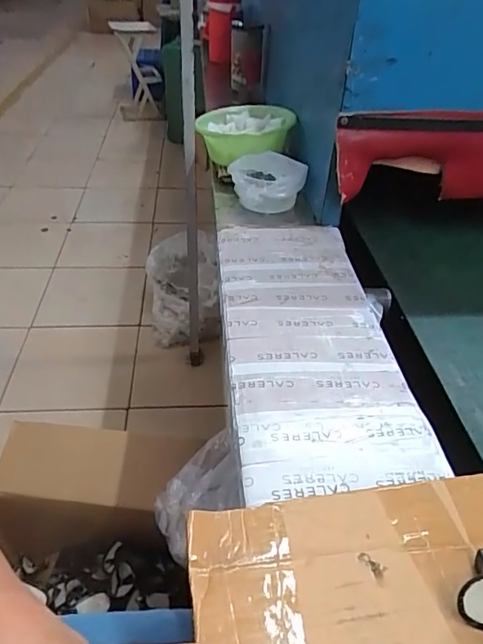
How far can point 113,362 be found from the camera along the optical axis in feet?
5.91

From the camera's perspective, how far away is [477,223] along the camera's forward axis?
0.84m

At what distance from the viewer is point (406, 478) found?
0.45 m

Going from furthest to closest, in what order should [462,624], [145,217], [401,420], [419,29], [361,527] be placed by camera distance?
[145,217]
[419,29]
[401,420]
[361,527]
[462,624]

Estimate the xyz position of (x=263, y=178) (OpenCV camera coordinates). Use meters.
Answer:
(0.037, -0.248, 0.843)

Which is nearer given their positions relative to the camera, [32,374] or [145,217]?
[32,374]

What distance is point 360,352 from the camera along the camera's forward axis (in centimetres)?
58.0

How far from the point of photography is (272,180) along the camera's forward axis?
815mm

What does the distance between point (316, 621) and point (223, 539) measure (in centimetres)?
8.5

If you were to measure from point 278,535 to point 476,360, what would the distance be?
360 millimetres

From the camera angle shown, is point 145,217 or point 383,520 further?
point 145,217

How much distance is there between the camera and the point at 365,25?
629mm

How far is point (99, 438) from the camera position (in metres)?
1.05

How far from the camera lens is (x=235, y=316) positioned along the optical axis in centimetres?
62.4

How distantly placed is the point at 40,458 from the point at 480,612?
907 mm

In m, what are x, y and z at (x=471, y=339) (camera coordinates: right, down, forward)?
(0.296, 0.023, 0.627)

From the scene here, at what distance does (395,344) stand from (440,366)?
0.07 metres

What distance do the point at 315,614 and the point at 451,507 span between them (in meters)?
0.16

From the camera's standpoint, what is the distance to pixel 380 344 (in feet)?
1.96

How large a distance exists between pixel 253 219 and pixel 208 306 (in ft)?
3.07

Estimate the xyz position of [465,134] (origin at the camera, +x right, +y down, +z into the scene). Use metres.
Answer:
(0.338, -0.284, 0.738)

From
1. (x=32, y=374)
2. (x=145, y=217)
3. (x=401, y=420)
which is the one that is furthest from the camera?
(x=145, y=217)
